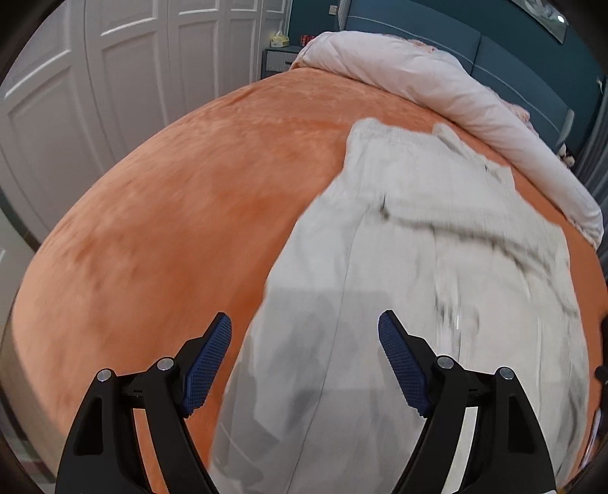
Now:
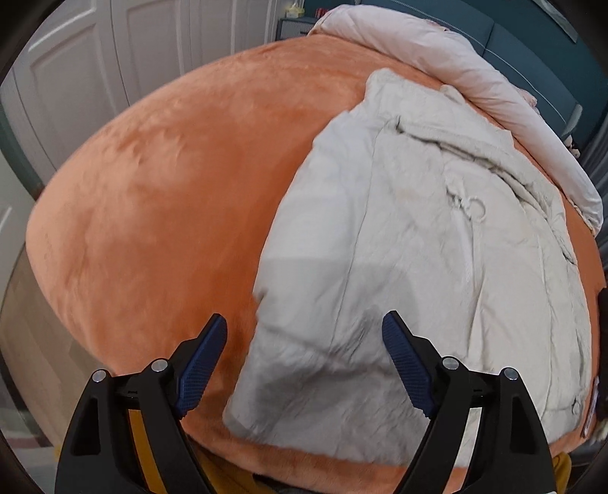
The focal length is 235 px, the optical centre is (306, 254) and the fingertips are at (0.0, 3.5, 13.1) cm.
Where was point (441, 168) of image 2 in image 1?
[433, 267]
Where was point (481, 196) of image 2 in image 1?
[478, 302]
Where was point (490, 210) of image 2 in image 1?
[485, 322]
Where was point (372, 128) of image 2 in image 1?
[349, 225]
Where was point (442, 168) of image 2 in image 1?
[434, 265]
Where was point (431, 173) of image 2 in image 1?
[419, 281]
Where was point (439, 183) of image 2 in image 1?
[429, 295]
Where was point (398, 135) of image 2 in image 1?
[382, 223]
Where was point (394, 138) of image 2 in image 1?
[377, 231]
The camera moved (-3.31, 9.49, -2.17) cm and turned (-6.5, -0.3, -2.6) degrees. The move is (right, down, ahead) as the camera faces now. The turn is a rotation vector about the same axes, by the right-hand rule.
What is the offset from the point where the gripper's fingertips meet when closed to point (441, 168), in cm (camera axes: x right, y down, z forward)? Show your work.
Same point in image 1: (433, 267)
Lens distortion: too large to triangulate
Estimated depth ≈ 22.2 cm
Right of the camera ≈ 15.4 cm
Down from the camera ≈ -9.8 cm
From the fingertips = (right, down, depth) - fingertips = (15.4, -9.8, 22.2) - (0.0, 3.5, 13.1) = (15.4, -13.3, 9.1) cm
Between the fingers? no
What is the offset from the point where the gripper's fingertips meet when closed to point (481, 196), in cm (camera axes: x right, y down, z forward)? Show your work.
Same point in image 1: (478, 302)
Lens distortion: too large to triangulate
Estimated depth ≈ 19.6 cm
Right of the camera ≈ 18.9 cm
Down from the camera ≈ -6.3 cm
From the fingertips = (right, down, depth) - fingertips = (18.9, -6.3, 19.6) - (0.0, 3.5, 13.1) = (18.9, -9.8, 6.5) cm
Between the fingers? no
